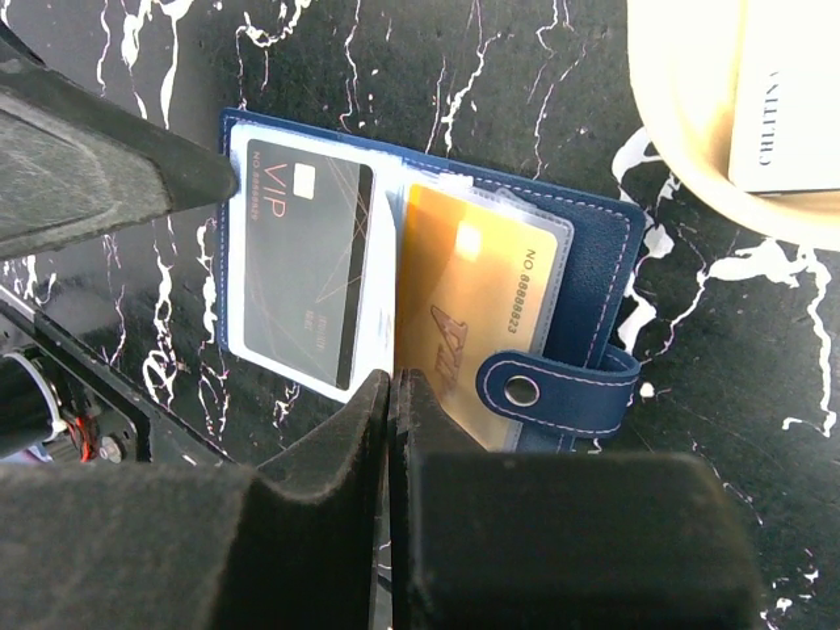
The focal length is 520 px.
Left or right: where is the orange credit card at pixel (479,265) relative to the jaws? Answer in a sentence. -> Pretty sure it's right.
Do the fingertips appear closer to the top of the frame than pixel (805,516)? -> Yes.
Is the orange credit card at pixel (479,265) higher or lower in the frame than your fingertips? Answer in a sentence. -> In the frame, the orange credit card at pixel (479,265) appears higher than the fingertips.
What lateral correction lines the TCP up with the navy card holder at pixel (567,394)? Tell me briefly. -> Close to 4.7 cm to the right.
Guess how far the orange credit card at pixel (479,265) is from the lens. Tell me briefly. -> Somewhere near 14.9 cm.
